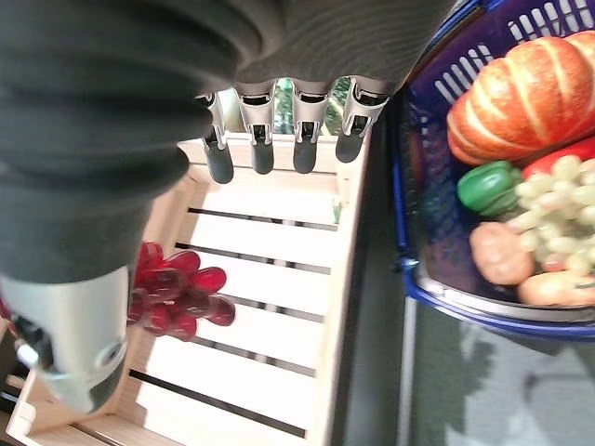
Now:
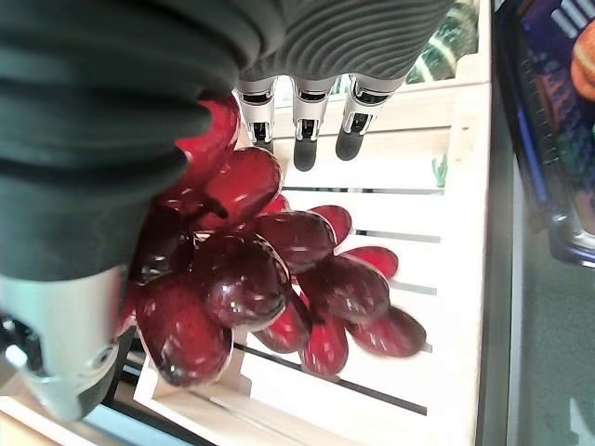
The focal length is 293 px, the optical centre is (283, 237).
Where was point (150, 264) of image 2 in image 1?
moved
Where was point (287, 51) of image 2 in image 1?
on the gripper
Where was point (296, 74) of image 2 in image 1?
on the gripper
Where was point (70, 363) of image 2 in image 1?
on the gripper
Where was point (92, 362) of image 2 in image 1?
on the gripper
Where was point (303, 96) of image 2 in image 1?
on the gripper
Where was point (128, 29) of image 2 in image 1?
on the gripper
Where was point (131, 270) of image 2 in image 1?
on the gripper
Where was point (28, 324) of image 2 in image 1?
on the gripper
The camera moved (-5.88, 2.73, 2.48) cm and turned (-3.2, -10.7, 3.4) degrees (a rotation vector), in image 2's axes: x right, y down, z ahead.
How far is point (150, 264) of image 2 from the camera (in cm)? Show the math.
In image 1: it moved, so can't triangulate
Estimated depth ~ 8.0 cm
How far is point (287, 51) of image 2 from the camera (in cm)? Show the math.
In image 1: it moves with the camera, so can't triangulate
Estimated depth ~ 8.1 cm
